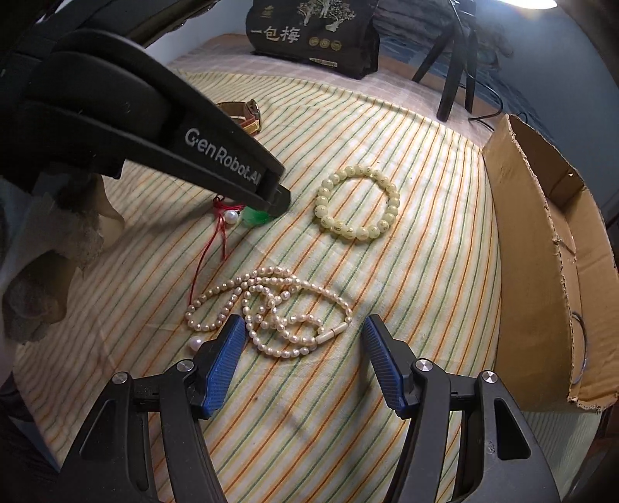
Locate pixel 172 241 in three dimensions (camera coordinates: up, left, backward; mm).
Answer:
(11, 85, -137)

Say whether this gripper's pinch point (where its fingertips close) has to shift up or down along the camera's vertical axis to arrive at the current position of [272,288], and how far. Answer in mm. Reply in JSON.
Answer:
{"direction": "up", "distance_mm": 20}

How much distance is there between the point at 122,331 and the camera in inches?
4.34

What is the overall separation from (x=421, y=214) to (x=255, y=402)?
0.15m

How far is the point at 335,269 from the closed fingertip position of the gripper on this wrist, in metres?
0.03

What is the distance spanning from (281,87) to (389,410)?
31.7 cm

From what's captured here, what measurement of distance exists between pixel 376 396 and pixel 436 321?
0.177 feet

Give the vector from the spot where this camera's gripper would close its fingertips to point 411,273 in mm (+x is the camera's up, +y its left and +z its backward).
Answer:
(27, -62, -1)

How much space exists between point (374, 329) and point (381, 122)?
196 millimetres

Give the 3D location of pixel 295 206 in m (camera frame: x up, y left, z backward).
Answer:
(0.032, 0.006, -0.149)

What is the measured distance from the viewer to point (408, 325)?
117 mm

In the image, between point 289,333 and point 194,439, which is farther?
point 289,333

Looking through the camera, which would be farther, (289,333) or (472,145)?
(472,145)

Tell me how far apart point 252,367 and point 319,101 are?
248 mm

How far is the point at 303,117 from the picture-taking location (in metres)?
0.20

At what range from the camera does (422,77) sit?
27.5cm

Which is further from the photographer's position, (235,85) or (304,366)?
(235,85)

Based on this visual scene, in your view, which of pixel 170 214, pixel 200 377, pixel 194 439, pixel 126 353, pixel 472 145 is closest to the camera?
pixel 194 439

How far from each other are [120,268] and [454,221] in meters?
0.24

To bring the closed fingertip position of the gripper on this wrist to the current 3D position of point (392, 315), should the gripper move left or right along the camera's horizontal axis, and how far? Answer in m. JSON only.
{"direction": "right", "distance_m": 0.046}

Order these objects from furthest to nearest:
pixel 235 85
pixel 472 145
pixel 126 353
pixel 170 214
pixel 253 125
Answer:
1. pixel 235 85
2. pixel 472 145
3. pixel 253 125
4. pixel 170 214
5. pixel 126 353

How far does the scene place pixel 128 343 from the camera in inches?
4.23

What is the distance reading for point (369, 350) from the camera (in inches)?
4.08

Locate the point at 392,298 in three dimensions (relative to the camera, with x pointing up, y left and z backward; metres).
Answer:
(-0.023, -0.048, -0.124)

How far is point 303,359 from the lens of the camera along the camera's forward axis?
11.0 cm

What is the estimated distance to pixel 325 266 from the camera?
13.1cm

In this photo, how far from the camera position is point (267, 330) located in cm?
11.5
